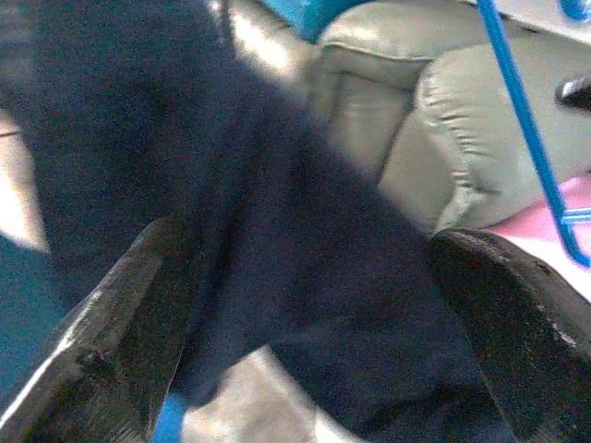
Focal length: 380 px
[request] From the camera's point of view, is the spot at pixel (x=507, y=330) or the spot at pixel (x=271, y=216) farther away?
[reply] the spot at pixel (x=271, y=216)
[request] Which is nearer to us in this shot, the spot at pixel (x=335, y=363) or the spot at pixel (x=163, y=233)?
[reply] the spot at pixel (x=163, y=233)
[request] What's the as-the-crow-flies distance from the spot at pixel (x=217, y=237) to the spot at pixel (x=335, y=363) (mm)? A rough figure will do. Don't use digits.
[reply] fifty-three millimetres
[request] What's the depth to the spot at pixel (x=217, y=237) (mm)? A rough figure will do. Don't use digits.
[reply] one hundred one millimetres
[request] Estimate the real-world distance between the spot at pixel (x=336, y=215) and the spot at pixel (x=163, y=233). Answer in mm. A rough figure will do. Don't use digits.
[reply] forty-three millimetres
